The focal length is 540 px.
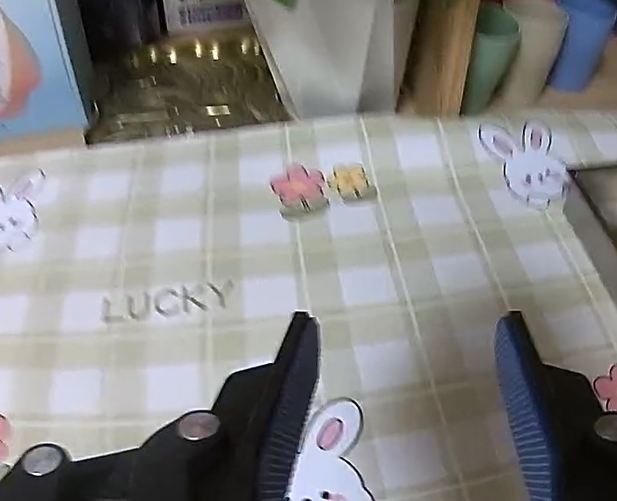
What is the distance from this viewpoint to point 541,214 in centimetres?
40.1

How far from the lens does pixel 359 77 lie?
447 mm

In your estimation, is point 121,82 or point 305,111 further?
point 121,82

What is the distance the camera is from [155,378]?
12.66 inches

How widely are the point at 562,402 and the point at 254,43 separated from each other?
61.3 cm

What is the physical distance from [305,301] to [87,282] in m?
0.159

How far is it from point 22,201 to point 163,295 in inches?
6.96

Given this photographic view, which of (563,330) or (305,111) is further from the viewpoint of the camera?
(305,111)

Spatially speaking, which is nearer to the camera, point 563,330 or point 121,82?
point 563,330

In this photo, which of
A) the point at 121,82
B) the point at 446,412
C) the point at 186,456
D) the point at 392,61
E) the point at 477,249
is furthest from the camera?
the point at 121,82

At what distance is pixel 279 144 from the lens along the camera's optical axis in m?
0.457

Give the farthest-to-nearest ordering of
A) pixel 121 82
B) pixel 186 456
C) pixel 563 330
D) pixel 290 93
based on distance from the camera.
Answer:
pixel 121 82
pixel 290 93
pixel 563 330
pixel 186 456

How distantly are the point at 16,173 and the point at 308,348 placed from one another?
1.445 feet

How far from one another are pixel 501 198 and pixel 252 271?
205 mm

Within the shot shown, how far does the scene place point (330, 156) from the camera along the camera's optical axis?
443mm

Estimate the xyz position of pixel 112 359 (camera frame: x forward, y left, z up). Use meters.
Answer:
(0.330, 0.128, -0.071)

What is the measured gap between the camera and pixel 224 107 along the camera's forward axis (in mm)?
543

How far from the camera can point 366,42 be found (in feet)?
1.359

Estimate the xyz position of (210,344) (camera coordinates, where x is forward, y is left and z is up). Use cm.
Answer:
(33.8, 6.3, -6.0)

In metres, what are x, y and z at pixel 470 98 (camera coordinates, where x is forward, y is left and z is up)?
(0.497, -0.157, 0.148)

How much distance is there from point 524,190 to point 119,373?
0.337 meters

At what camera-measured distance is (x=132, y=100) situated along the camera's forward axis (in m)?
0.557

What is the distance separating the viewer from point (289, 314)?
0.351 m
